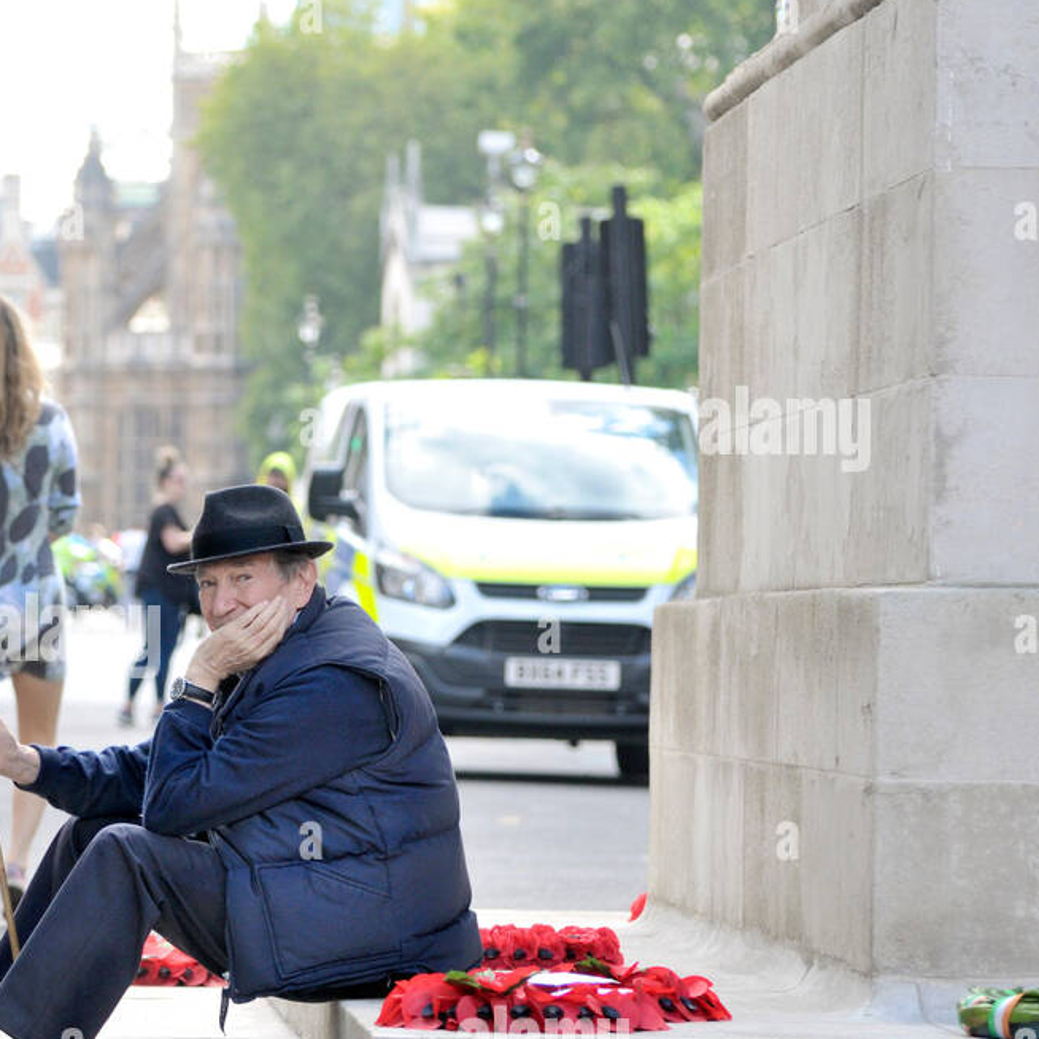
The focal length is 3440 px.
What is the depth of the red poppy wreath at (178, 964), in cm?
789.1
